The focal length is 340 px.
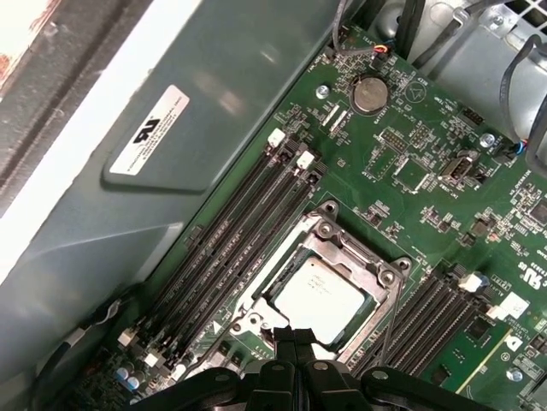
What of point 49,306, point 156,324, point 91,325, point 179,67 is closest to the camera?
point 179,67

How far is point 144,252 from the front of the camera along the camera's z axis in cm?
18.7

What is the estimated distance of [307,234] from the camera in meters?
0.203

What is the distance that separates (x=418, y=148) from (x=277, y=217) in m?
0.093

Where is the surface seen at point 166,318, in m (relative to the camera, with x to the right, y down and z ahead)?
(-0.067, 0.067, 0.210)

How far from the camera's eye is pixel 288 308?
20.1cm

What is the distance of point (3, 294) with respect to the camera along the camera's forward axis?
9.2cm

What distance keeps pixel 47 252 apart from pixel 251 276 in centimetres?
12.8

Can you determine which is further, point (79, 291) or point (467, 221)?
point (467, 221)

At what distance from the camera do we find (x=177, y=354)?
0.687 ft

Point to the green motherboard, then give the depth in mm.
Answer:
(411, 171), 201 mm

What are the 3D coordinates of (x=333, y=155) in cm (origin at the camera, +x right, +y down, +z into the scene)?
(3.6, -3.3, 20.3)

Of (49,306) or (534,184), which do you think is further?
(534,184)

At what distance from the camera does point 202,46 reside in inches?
3.64

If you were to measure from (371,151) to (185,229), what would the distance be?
0.403ft

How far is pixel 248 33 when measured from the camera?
112mm

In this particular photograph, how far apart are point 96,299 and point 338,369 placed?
0.420 ft

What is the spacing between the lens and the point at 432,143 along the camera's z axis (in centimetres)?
19.9
